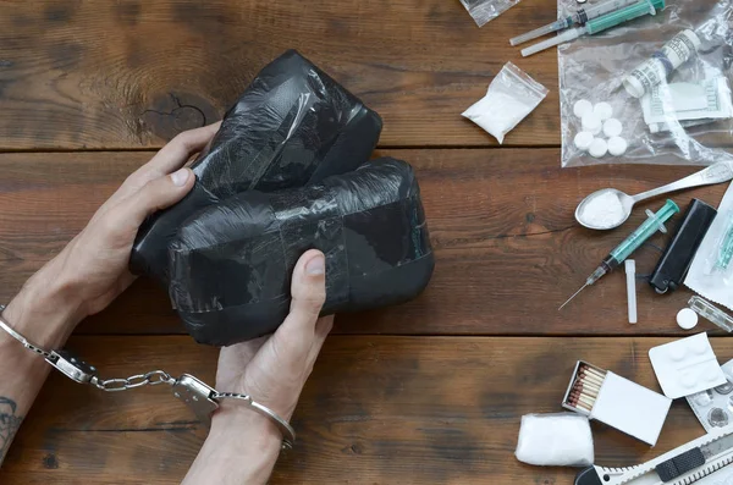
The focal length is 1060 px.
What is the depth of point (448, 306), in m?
0.839
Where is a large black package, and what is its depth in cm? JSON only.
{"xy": [280, 232], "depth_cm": 71.7}
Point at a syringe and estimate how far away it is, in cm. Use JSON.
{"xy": [630, 244], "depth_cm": 83.0}
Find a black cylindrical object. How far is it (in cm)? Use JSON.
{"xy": [682, 247], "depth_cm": 82.6}
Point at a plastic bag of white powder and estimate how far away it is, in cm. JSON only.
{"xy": [506, 102], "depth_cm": 84.7}
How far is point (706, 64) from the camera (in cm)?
85.2
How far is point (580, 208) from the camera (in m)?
0.838
